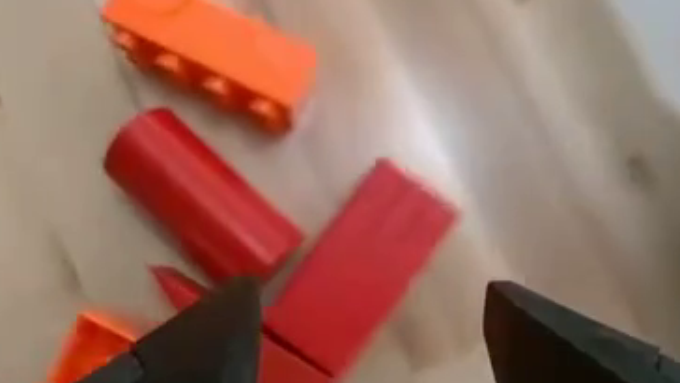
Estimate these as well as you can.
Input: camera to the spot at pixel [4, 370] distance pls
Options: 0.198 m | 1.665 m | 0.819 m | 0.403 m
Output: 0.198 m
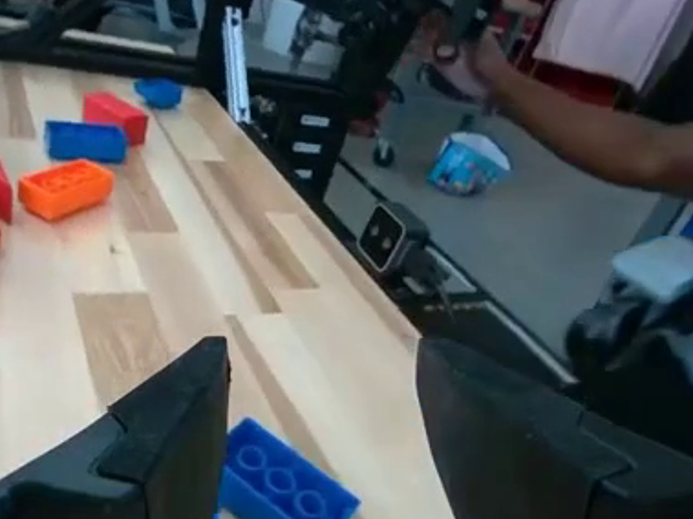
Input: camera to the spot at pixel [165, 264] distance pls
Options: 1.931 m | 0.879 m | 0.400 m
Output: 0.400 m
